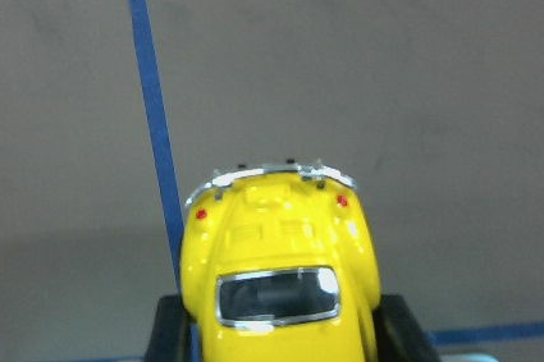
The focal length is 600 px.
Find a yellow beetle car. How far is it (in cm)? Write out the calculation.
Position in the image: (278, 260)
Edges: (182, 295), (379, 291)
Size in the image = √((379 - 182)² + (295 - 291)²) = 197 px
Actual size ≈ 4.5 cm
Depth = focal length × actual size / size in the image = 600 × 4.5 / 197 = 13.7 cm
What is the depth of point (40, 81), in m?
0.318
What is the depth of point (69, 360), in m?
0.357
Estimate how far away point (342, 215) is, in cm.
13.7
